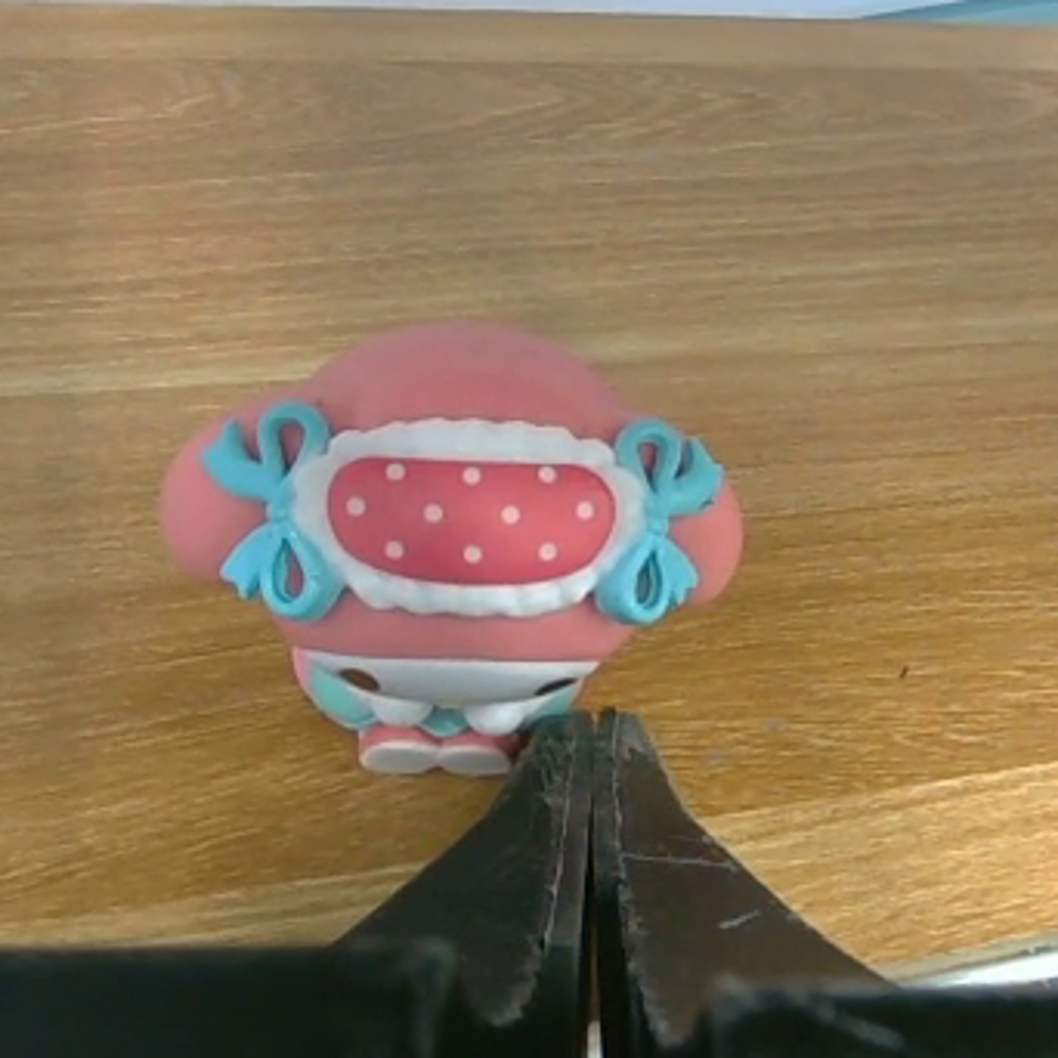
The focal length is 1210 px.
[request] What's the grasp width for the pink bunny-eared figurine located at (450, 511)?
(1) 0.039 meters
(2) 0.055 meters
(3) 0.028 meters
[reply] (1)
